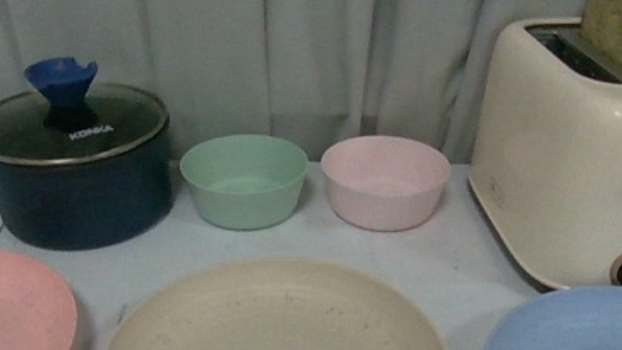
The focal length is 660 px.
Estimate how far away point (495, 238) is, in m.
0.582
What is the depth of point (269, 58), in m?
0.629
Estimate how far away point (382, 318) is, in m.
0.482
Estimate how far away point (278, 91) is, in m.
0.647
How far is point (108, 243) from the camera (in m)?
0.620
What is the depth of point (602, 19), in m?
0.540
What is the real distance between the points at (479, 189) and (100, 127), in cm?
34.9
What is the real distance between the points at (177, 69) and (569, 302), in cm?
39.9
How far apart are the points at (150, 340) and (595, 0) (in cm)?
45.5
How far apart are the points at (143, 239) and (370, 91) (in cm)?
26.3
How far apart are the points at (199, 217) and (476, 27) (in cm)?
30.9
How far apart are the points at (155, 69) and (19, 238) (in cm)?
20.5
